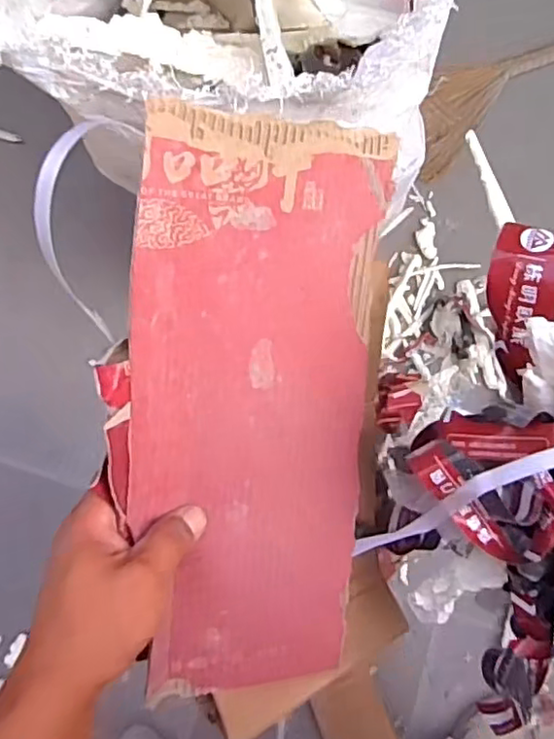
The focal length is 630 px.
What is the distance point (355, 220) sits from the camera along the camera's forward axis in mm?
435

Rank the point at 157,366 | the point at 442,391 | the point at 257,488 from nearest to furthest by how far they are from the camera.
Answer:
the point at 157,366, the point at 257,488, the point at 442,391

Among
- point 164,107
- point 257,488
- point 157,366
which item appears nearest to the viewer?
point 164,107

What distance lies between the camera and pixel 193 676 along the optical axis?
482 millimetres

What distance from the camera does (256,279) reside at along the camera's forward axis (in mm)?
426

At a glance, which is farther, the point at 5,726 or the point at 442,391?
the point at 442,391

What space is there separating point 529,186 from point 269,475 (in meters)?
1.44

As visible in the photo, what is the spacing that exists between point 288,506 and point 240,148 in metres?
0.26

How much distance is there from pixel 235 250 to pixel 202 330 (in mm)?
57

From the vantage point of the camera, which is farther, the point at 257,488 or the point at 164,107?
the point at 257,488

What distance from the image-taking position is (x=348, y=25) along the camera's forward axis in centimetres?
69.2

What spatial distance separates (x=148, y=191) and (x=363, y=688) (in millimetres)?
1156

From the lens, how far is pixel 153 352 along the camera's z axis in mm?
411

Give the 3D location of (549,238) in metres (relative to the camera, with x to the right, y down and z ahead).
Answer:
(0.185, -0.089, 0.398)

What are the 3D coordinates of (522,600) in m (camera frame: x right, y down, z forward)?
(0.174, 0.159, 0.444)

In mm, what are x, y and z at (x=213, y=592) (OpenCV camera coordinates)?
(-41, 154, 479)

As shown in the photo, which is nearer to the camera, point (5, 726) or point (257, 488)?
point (5, 726)

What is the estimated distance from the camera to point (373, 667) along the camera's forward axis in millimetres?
1264

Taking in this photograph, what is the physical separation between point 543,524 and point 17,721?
12.58 inches

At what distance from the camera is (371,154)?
423 mm

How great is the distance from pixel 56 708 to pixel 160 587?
2.98 inches

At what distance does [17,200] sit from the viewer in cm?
157.4

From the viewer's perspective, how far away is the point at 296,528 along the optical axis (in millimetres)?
491
